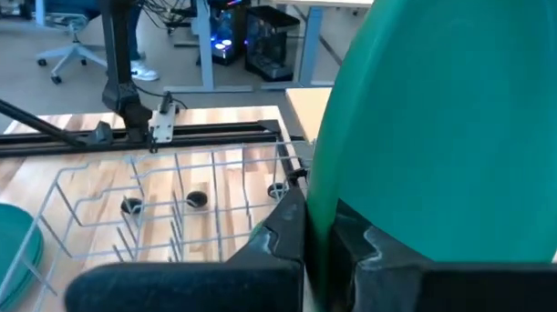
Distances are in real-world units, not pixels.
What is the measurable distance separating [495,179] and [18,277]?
2.174 feet

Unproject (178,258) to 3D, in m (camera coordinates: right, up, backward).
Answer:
(-0.188, -0.193, -0.554)

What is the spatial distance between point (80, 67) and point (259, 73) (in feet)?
5.713

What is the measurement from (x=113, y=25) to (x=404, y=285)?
2.326 feet

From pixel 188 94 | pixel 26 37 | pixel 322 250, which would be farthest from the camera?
pixel 26 37

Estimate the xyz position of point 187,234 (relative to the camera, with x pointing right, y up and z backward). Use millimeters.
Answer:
(-184, -158, -598)

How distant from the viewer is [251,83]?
2774mm

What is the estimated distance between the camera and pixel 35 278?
1.645 ft

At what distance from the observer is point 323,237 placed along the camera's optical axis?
82 mm

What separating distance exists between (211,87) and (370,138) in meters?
2.616

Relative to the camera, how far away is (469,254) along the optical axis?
17.5 cm

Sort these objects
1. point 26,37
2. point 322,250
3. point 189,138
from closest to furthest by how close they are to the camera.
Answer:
point 322,250 → point 189,138 → point 26,37

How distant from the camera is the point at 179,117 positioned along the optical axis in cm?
91.1

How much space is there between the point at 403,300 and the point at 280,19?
283.1 cm

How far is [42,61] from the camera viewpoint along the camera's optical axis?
108.39 inches

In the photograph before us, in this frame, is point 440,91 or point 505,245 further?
point 505,245

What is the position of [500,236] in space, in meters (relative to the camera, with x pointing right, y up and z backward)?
(0.135, -0.049, -0.182)

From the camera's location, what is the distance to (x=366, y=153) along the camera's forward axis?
123mm

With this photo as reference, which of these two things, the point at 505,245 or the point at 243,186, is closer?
the point at 505,245

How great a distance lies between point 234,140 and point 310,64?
5.817 feet

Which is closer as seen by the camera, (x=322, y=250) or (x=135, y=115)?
(x=322, y=250)

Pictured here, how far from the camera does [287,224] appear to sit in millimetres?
76

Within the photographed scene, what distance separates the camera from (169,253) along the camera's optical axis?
56.2 centimetres
